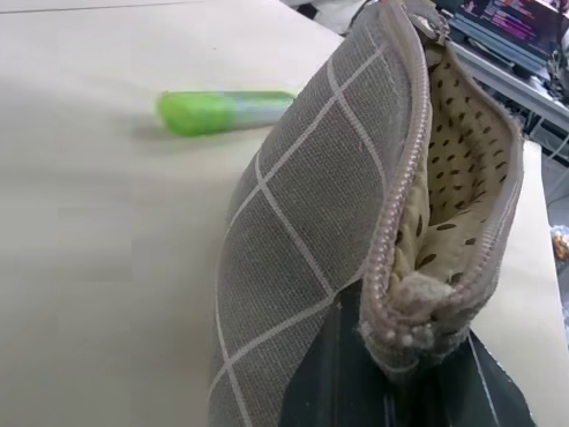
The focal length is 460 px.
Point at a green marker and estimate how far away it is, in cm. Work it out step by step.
Position in the image: (219, 107)
Edge pixels: (226, 91), (226, 132)
Span in the image = 132 - 91 = 41 px
Real span ~ 2.4 cm
Depth = focal length * real span / span in the image = 460 * 2.4 / 41 = 26.9 cm
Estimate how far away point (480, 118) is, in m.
0.123
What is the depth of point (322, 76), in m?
0.142
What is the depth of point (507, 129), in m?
0.118
